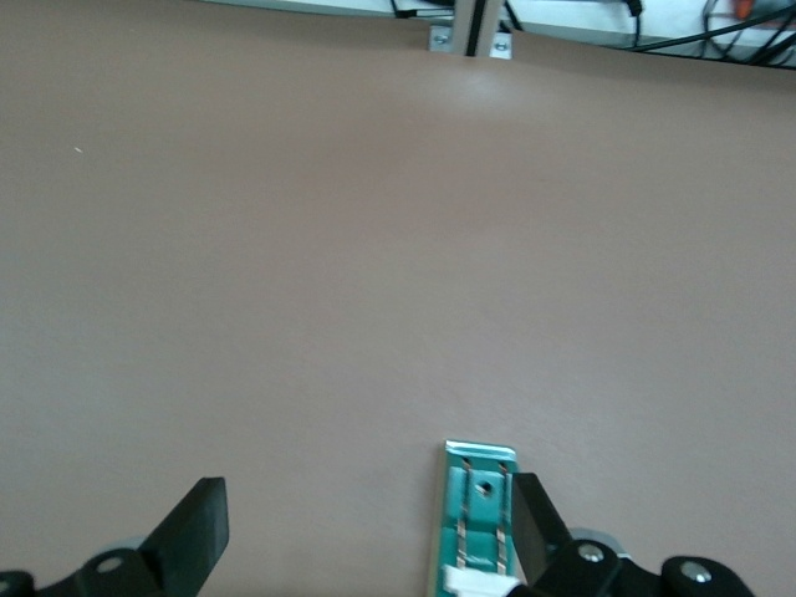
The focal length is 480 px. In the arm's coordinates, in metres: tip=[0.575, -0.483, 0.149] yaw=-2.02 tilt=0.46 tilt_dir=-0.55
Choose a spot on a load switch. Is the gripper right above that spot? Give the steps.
Load switch: pixel (475, 496)
Where the gripper would land: (375, 489)
Error right in the image ≈ 0.057 m
Error up in the image ≈ -0.005 m
Image right, in the arm's axes = (cos(yaw), sin(yaw)) = (cos(-2.02), sin(-2.02)) = (-0.434, -0.901)
Image up, in the arm's axes = (-sin(yaw), cos(yaw)) = (0.901, -0.434)
Move = error right * image right + error up * image up = 0.057 * (-0.434, -0.901) + (-0.005) * (0.901, -0.434) = (-0.029, -0.049) m
Goal = tip + move = (0.575, -0.483) + (-0.029, -0.049) = (0.546, -0.532) m
Length of the move = sqrt((-0.029)^2 + (-0.049)^2) = 0.057 m
Lined up (within 0.02 m)? 0.057 >= 0.02, so no
